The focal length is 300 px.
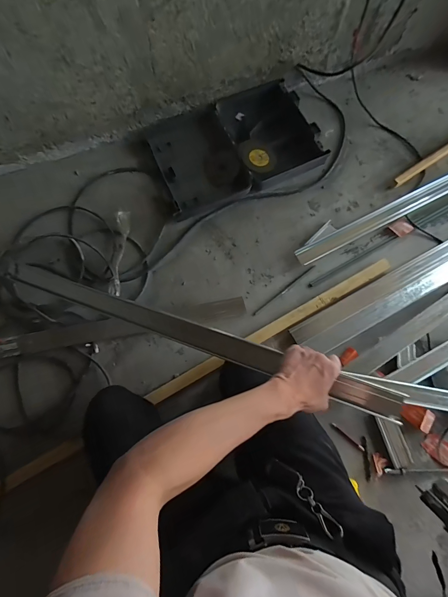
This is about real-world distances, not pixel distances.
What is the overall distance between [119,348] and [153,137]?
2.121 feet

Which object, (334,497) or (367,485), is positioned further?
(367,485)

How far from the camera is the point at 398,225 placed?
86.2 cm

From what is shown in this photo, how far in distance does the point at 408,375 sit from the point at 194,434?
633 millimetres

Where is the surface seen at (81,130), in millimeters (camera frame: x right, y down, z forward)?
(-413, -487, 860)

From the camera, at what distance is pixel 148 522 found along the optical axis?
27.1 centimetres

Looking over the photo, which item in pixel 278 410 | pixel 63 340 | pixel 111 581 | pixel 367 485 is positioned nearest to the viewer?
pixel 111 581

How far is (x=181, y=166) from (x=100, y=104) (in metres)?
0.258

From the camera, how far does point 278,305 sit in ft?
2.647

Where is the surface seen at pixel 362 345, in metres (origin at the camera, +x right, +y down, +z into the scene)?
(0.369, 0.126, 0.788)

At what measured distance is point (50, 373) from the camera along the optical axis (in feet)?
2.527

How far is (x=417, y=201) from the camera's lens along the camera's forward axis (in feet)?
2.903

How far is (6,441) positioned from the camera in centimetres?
70.8

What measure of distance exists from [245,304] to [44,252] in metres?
0.576

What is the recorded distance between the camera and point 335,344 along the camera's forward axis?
2.518ft

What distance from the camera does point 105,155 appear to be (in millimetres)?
922

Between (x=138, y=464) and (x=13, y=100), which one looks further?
(x=13, y=100)

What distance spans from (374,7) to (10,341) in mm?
1302

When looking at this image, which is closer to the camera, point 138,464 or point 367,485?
point 138,464

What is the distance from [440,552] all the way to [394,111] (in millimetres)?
1221

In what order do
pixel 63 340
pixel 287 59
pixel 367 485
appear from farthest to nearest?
pixel 287 59, pixel 63 340, pixel 367 485

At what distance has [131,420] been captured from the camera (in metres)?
0.624

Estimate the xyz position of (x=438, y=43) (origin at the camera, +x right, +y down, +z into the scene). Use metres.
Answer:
(0.709, -0.846, 0.981)
